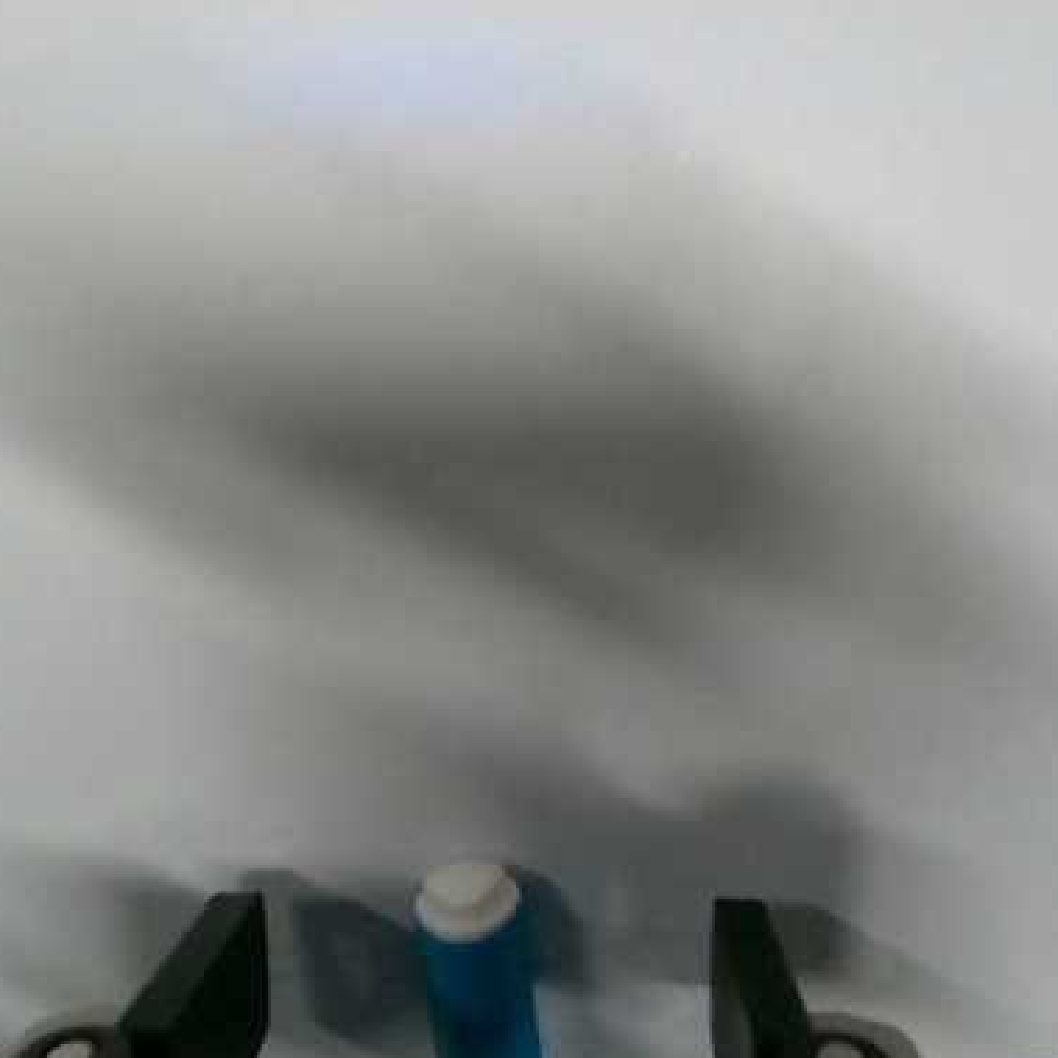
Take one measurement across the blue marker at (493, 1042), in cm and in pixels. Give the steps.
Real span ~ 1.5 cm
Endpoints: (436, 1048), (539, 1038)
Apparent span = sqrt((539 - 436)**2 + (1048 - 1038)**2) = 103 px
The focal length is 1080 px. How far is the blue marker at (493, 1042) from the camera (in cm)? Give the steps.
Depth = focal length * real span / apparent span = 1080 * 1.5 / 103 = 15.7 cm
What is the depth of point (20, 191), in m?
0.14
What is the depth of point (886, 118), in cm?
13.5
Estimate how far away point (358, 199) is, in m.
0.14
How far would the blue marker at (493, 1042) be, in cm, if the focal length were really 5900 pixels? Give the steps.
Depth = focal length * real span / apparent span = 5900 * 1.5 / 103 = 85.9 cm
